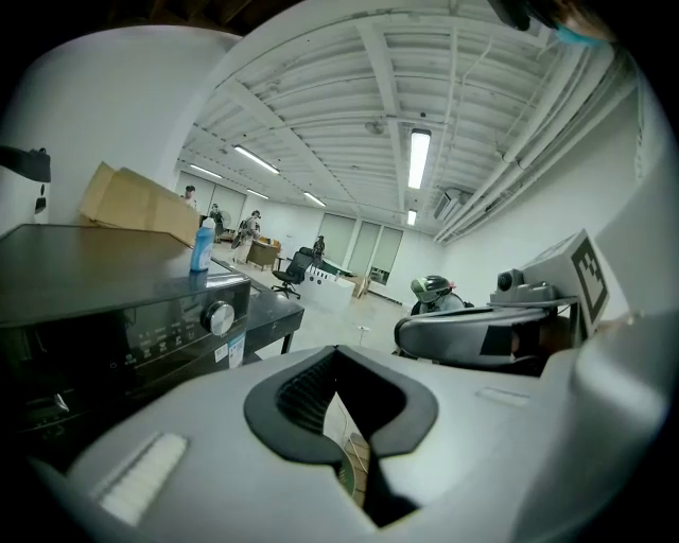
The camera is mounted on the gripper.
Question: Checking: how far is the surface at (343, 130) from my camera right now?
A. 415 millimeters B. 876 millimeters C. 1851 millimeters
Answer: C

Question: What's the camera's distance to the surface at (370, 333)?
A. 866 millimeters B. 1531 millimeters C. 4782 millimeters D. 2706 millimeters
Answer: D

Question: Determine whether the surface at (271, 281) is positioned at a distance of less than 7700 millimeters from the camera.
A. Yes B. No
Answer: A

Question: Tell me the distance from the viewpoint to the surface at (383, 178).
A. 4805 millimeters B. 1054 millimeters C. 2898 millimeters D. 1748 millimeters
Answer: C

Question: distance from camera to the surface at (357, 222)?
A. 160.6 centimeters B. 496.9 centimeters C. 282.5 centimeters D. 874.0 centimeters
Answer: B

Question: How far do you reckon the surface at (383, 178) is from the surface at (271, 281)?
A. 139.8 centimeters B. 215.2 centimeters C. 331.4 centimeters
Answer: C

